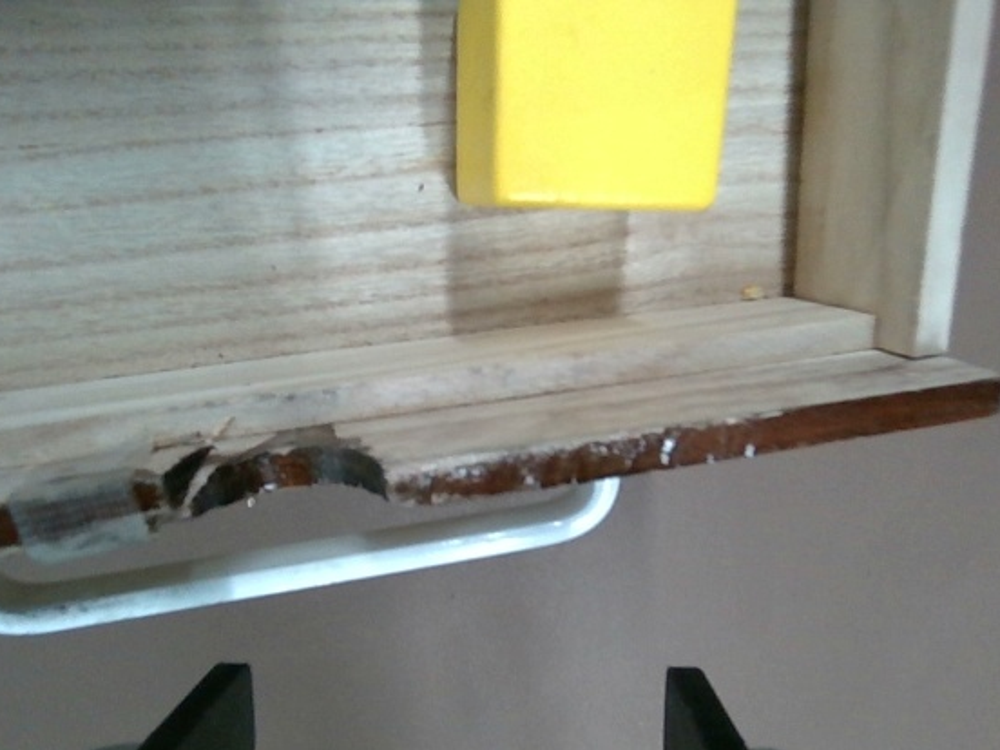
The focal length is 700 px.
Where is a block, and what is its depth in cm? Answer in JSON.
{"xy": [591, 100], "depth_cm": 13.8}
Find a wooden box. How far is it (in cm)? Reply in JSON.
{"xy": [212, 288], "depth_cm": 17.7}
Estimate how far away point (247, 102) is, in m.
0.167
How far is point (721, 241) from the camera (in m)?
0.203
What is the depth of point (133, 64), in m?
0.160
